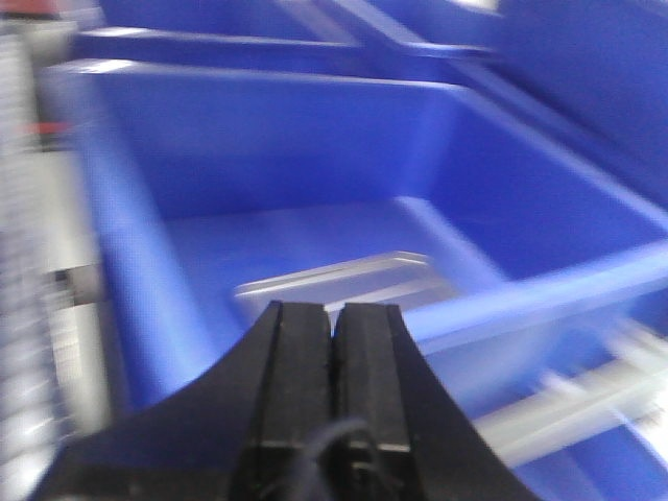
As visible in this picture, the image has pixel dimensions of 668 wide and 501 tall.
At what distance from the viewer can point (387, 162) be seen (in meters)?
0.662

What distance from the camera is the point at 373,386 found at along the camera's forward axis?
8.9cm

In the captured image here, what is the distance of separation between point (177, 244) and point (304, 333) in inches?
18.05

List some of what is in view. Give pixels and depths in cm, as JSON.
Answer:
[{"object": "blue box", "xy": [262, 146], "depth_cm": 56.0}, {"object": "silver tray", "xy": [344, 283], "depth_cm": 54.4}]

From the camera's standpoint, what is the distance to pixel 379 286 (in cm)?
55.3

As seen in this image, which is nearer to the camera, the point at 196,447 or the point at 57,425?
the point at 196,447

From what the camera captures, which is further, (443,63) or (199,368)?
(443,63)

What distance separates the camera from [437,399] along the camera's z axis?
8.7 cm

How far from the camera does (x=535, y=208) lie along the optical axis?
562 mm

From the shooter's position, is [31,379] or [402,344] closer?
[402,344]

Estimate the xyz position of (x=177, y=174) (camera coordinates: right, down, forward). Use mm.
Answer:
(-149, -54, 535)

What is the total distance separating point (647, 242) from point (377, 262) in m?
0.262

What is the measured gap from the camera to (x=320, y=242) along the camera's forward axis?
596 mm

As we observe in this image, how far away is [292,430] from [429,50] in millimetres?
690

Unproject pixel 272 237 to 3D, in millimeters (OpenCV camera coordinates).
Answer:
(-56, 12, 584)

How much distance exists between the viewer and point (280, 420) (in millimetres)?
82

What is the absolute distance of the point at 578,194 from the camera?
1.713ft
